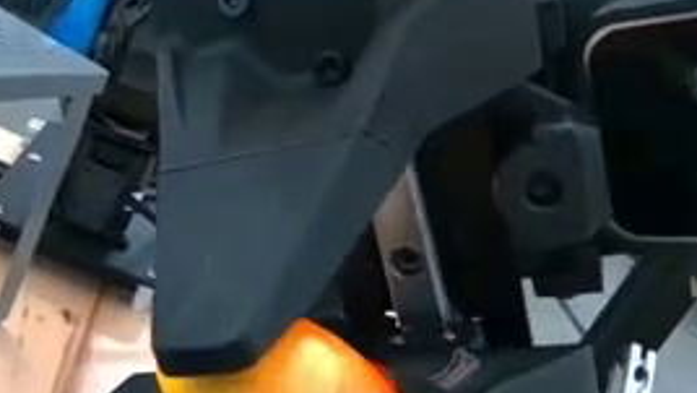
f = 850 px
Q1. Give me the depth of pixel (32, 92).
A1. It's about 34.4 cm away.

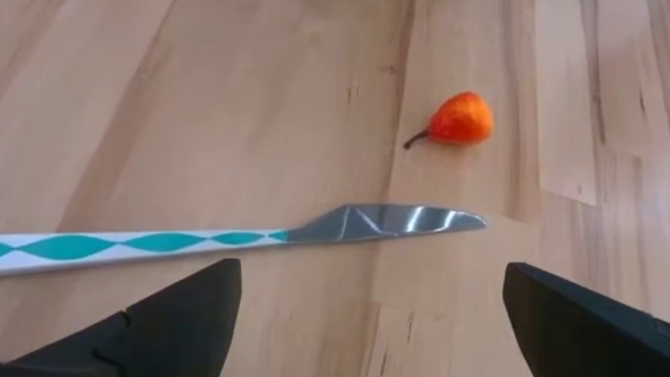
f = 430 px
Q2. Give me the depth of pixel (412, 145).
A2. It's about 24.4 cm away.

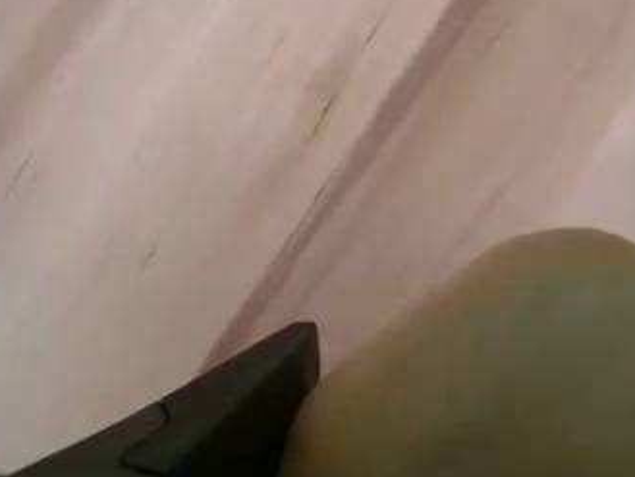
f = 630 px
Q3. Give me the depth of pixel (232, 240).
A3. It's about 14.4 cm away.

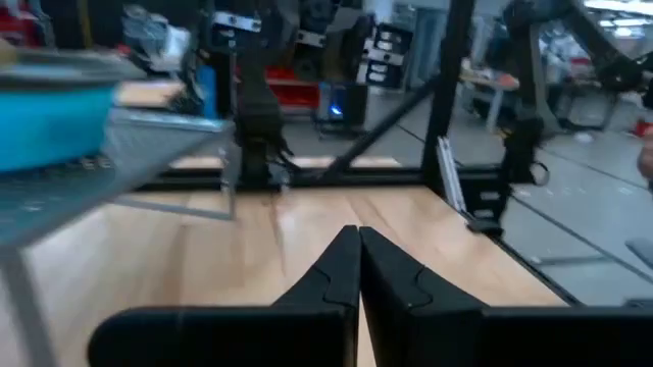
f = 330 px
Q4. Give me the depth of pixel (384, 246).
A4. It's about 8.8 cm away.

